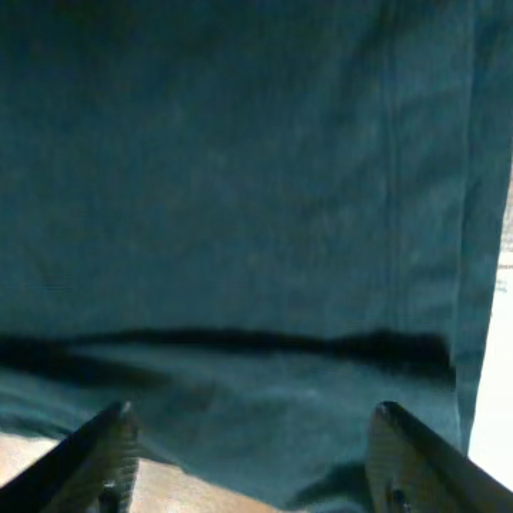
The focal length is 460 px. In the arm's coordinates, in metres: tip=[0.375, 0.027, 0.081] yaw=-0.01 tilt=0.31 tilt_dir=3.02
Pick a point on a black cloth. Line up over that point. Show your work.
Black cloth: pixel (153, 200)
Spot straight below the gripper: (327, 257)
Error right in the image ≈ -0.073 m
Error up in the image ≈ 0.016 m
Image right, in the arm's axes = (cos(yaw), sin(yaw)) = (cos(-0.01), sin(-0.01)) = (1.000, -0.010)
Image up, in the arm's axes = (-sin(yaw), cos(yaw)) = (0.010, 1.000)
Move = error right × image right + error up × image up = -0.073 × (1.000, -0.010) + 0.016 × (0.010, 1.000) = (-0.073, 0.017) m
Target = tip + move = (0.375, 0.027) + (-0.073, 0.017) = (0.302, 0.044) m
Length of the move = √((-0.073)² + 0.017²) = 0.075 m
Lined up before moving (within 0.02 m)? 0.075 ≥ 0.02, so no
